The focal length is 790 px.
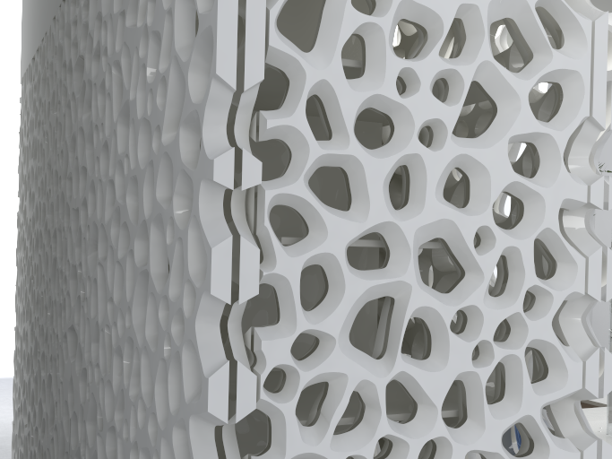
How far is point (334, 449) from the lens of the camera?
1963 mm

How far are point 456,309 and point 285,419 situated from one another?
0.55 m

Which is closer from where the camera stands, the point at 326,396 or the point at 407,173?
the point at 326,396

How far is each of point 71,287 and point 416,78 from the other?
2287 millimetres

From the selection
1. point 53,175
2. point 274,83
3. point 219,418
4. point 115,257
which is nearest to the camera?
point 219,418

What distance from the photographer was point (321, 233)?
6.46ft

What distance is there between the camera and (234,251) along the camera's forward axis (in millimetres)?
1922

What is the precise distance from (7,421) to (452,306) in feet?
22.5

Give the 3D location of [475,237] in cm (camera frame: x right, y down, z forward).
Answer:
(47, 2, 223)

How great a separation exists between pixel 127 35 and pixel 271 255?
1.21 m

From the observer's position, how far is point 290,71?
1.95 m

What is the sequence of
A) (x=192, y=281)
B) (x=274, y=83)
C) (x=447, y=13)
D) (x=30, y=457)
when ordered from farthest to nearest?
(x=30, y=457)
(x=274, y=83)
(x=447, y=13)
(x=192, y=281)

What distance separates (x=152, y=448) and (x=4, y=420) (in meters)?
6.33

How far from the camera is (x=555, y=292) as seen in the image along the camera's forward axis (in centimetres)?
226

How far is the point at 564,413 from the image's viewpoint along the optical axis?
94.8 inches

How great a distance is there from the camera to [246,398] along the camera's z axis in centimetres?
186

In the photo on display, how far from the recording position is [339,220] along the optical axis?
1.97 m

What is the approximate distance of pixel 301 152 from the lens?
6.40 feet

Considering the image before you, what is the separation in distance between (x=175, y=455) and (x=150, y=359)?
356mm

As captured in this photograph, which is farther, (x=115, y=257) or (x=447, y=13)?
(x=115, y=257)

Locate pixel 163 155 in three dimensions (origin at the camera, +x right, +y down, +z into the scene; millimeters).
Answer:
(-406, -210, 2255)

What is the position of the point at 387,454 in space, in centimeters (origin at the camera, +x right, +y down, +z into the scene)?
(22, 61, 216)

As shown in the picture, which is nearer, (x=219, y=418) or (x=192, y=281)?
(x=219, y=418)
